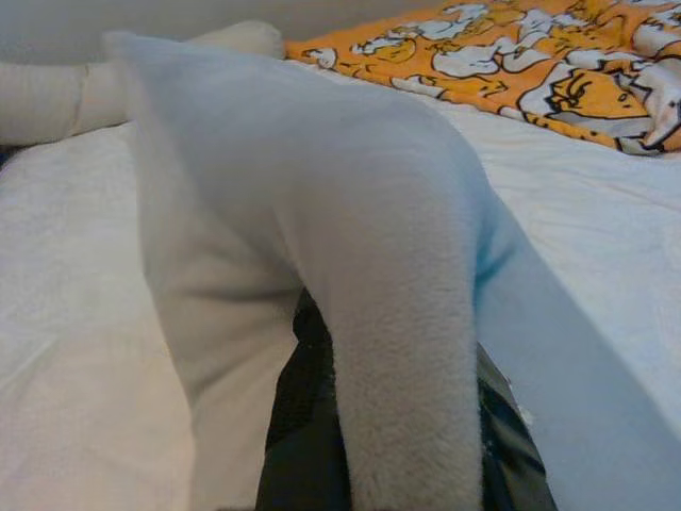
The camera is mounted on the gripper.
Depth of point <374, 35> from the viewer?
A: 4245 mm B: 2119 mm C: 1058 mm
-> C
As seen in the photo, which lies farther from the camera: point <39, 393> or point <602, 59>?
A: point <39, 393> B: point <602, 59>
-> B
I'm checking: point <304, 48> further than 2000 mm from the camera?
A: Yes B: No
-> B
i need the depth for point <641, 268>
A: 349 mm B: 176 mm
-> A
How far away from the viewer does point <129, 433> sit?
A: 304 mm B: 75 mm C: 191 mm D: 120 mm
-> A
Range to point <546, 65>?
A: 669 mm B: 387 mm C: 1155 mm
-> A
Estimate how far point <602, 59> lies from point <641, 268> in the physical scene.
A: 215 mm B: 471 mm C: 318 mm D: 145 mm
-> B
